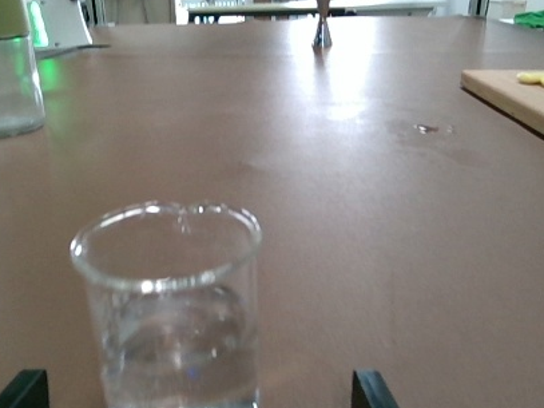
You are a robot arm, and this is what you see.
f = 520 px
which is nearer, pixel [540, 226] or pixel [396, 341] The nearer one is pixel [396, 341].
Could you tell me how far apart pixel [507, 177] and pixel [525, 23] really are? 116.3 cm
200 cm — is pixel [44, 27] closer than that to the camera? Yes.
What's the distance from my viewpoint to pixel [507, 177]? 33.8 cm or so.
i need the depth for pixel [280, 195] About 31.3 cm.
